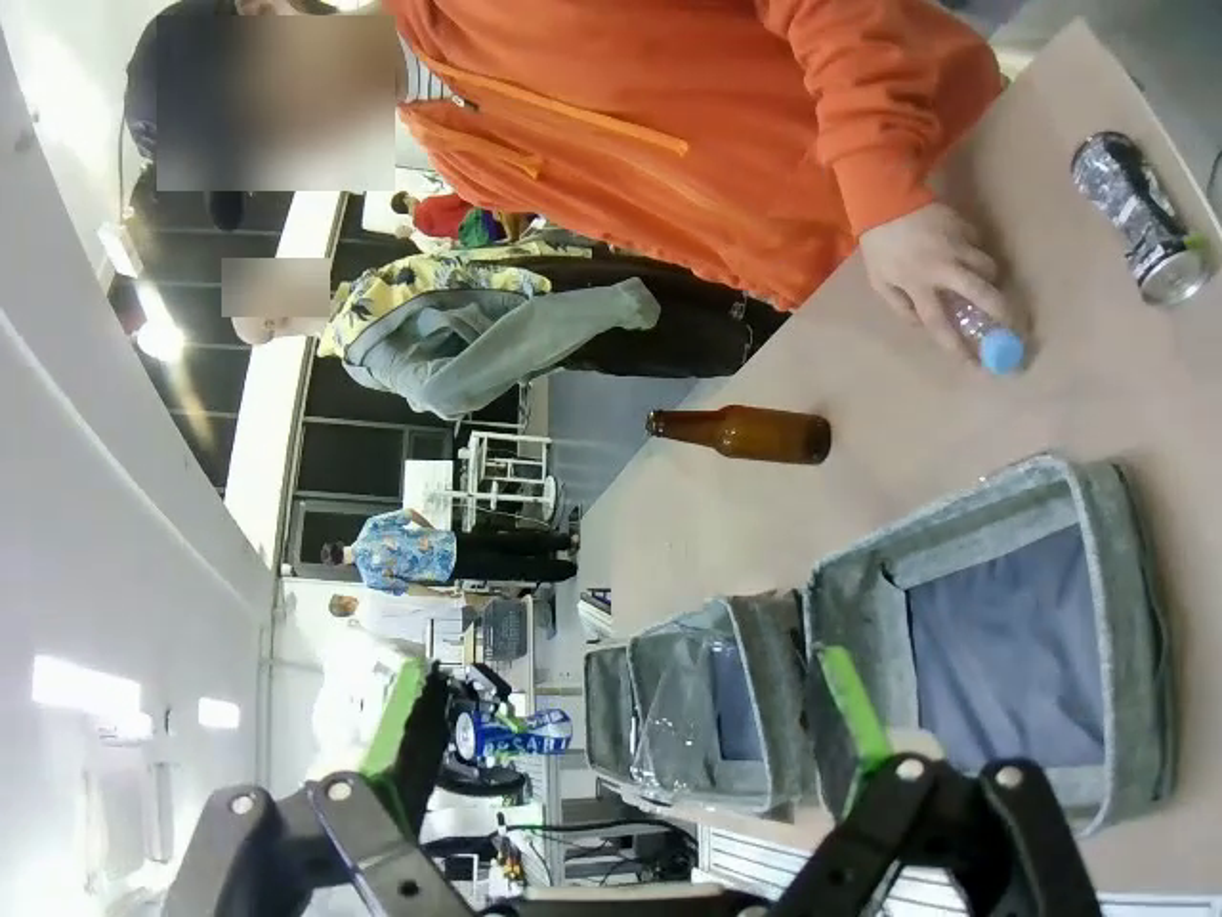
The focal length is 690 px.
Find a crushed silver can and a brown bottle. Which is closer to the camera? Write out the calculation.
Crushed silver can: at (1169, 268), depth ~ 28.5 cm
Brown bottle: at (760, 434), depth ~ 66.7 cm
Depths: 28.5 < 66.7
Closer: crushed silver can
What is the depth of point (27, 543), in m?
1.75
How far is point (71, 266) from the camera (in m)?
1.83
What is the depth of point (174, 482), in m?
3.19
